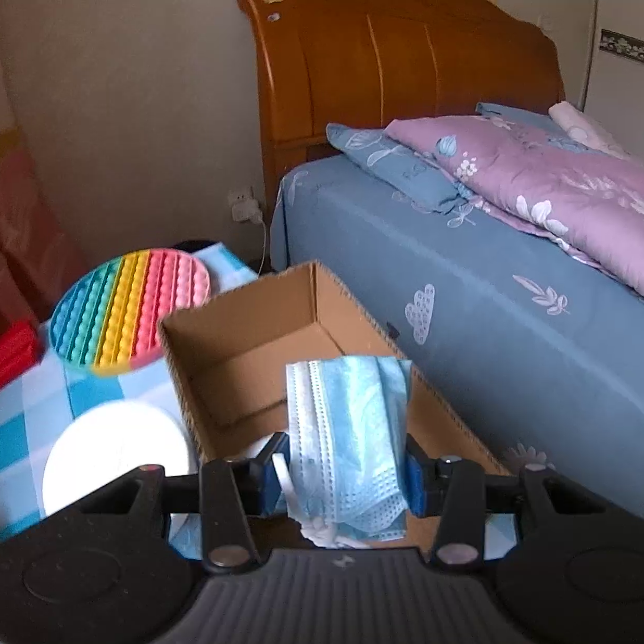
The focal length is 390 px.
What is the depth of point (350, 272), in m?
0.89
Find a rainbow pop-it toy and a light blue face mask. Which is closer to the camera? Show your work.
Rainbow pop-it toy: at (103, 325), depth ~ 34.6 cm
Light blue face mask: at (343, 485), depth ~ 12.5 cm
Compare the depths: 12.5 < 34.6
Closer: light blue face mask
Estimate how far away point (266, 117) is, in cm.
88.8
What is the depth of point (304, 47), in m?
0.80
